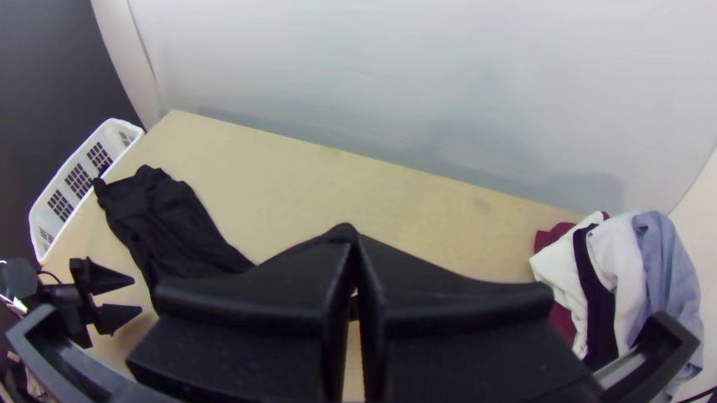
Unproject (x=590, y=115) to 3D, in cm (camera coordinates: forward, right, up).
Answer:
(38.8, 45.2, 14.9)

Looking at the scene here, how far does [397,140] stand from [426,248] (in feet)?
1.031

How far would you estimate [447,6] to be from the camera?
371 millimetres

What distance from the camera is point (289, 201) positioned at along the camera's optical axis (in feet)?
1.624

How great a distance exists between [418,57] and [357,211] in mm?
308

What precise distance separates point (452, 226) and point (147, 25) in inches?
46.22

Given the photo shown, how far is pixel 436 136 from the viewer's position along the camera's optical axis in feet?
1.964

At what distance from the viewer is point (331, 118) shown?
0.687m

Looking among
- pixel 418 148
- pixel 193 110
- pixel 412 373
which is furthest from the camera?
pixel 193 110

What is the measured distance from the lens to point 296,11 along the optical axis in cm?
48.1

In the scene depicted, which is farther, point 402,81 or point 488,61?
point 402,81

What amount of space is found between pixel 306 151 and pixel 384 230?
0.243 metres

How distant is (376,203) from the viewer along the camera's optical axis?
48.5 centimetres

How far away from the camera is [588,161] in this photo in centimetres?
45.9

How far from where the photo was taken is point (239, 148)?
590 mm

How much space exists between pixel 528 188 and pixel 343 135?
0.486 metres

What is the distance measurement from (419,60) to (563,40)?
10.96 inches

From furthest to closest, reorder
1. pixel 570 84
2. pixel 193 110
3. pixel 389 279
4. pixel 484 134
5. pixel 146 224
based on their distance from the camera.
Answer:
pixel 193 110 > pixel 484 134 > pixel 146 224 > pixel 570 84 > pixel 389 279

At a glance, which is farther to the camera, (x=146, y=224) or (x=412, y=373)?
(x=146, y=224)

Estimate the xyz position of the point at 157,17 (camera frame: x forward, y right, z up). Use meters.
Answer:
(0.616, -0.692, 0.596)

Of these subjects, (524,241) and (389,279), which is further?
(524,241)

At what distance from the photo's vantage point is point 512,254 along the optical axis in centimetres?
40.7

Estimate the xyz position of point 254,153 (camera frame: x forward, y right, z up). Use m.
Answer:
(0.578, -0.227, 0.102)
